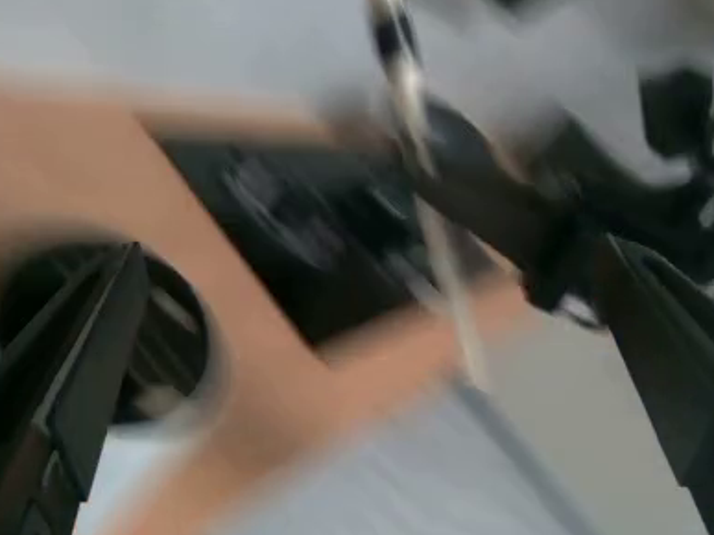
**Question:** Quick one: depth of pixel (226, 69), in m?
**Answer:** 1.026 m.

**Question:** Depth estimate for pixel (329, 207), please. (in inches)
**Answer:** 38.8 in.

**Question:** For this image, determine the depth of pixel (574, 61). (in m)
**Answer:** 1.868 m.

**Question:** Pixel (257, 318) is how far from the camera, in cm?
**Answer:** 70.6 cm.

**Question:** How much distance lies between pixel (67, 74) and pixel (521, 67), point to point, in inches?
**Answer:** 50.0 in.

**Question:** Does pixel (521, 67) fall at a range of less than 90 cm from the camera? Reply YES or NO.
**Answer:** NO.

